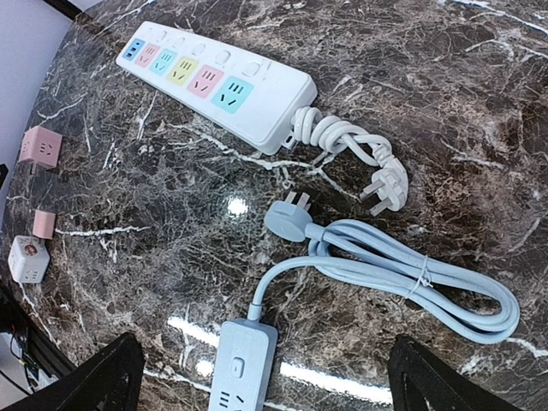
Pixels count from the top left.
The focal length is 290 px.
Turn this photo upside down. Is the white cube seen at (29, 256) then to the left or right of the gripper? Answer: right
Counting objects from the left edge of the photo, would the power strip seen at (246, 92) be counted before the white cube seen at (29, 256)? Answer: no
